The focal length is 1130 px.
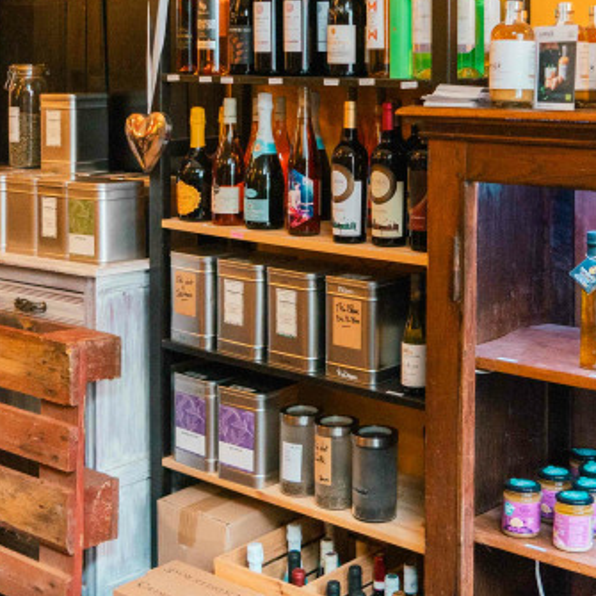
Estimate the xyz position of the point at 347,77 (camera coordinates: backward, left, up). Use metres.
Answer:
(-2.55, -0.11, 0.50)

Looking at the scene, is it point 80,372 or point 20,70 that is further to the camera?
point 20,70

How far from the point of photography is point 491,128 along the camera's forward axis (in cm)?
211

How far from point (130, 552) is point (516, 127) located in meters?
1.66

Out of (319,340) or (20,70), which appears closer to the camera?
(319,340)

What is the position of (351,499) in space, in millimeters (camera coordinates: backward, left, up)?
(-2674, -124, -463)

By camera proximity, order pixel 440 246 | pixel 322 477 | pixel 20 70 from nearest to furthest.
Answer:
pixel 440 246
pixel 322 477
pixel 20 70

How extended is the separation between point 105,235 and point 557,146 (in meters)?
1.34

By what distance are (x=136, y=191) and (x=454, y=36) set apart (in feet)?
3.49

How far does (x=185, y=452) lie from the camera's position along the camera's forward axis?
3.02 metres

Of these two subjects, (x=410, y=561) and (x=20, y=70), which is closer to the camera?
(x=410, y=561)

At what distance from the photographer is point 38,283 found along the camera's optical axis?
10.1 feet

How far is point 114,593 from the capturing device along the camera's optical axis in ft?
8.76

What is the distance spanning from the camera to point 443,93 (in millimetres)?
2204

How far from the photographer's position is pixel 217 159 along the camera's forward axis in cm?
290

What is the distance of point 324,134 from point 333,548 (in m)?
1.07

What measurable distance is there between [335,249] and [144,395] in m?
0.81

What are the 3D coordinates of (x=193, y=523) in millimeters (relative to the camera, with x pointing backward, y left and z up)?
(-2962, 267, -573)

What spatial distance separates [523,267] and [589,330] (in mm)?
267

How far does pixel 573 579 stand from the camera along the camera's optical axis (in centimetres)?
259

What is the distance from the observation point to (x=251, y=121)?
3128mm

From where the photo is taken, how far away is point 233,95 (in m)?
3.11

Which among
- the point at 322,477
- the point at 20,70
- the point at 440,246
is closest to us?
the point at 440,246
